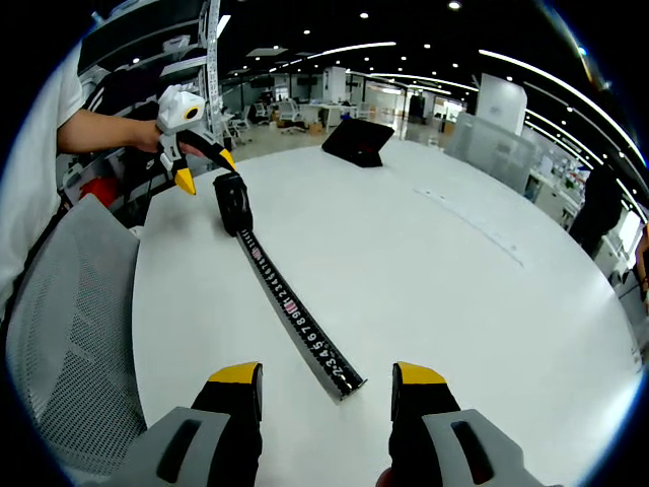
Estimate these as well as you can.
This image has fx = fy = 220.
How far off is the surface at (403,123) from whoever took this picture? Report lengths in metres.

approx. 4.396 metres

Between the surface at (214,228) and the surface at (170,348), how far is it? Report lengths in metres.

approx. 0.213 metres

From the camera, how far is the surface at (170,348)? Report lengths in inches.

approx. 6.6 inches

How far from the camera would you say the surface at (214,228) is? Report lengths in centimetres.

approx. 32.3 centimetres

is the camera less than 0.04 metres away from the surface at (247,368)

no

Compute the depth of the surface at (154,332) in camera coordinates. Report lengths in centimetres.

approx. 17.8 centimetres

